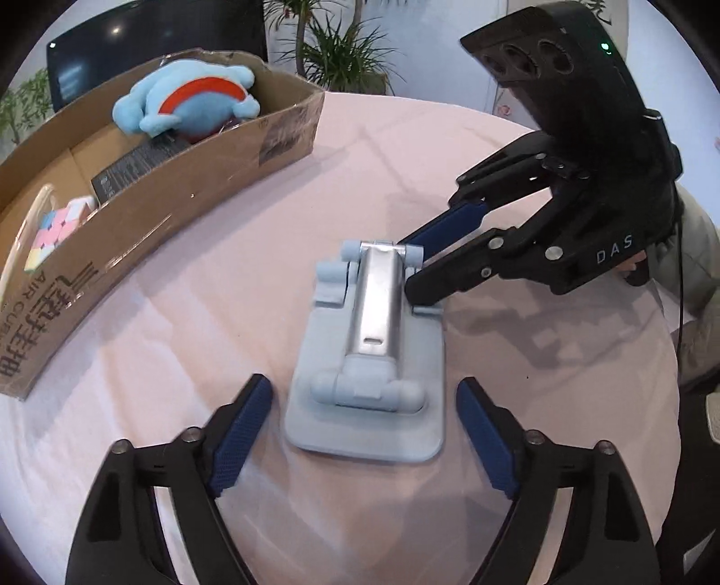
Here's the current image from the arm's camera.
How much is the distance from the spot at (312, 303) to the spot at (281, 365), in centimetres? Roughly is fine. The real-world distance between the spot at (312, 303) and the spot at (281, 365) is approximately 4 centimeters.
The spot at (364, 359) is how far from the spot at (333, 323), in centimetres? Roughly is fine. The spot at (364, 359) lies at a distance from the spot at (333, 323) of about 3 centimeters.
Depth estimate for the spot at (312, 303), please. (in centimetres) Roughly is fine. From the lens, the spot at (312, 303) is about 15 centimeters away.
